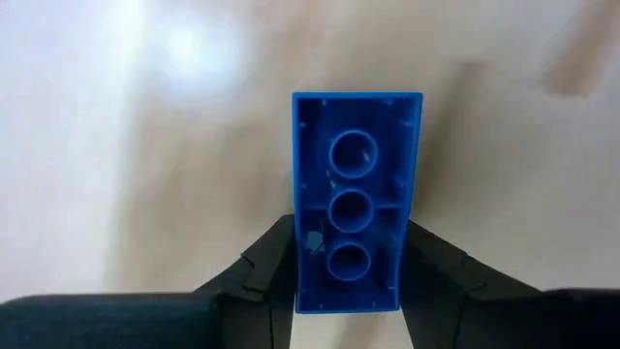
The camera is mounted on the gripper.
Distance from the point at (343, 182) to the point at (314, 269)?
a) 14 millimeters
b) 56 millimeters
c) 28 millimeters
c) 28 millimeters
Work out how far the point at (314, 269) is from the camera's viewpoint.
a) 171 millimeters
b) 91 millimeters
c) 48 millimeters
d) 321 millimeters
b) 91 millimeters
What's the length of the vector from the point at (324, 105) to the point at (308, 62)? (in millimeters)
22 millimeters
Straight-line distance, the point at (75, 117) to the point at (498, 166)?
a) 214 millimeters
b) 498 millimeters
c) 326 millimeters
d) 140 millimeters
d) 140 millimeters
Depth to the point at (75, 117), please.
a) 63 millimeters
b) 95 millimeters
b) 95 millimeters
